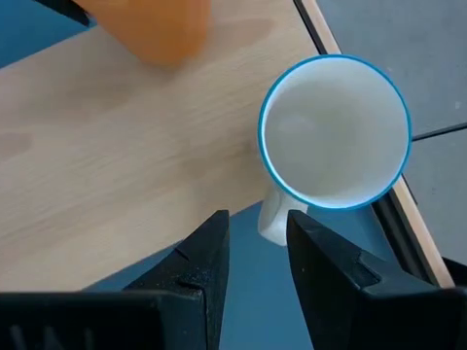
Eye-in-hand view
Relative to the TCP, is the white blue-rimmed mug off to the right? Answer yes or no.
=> yes
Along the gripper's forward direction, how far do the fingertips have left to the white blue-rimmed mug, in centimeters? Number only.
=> 9.2
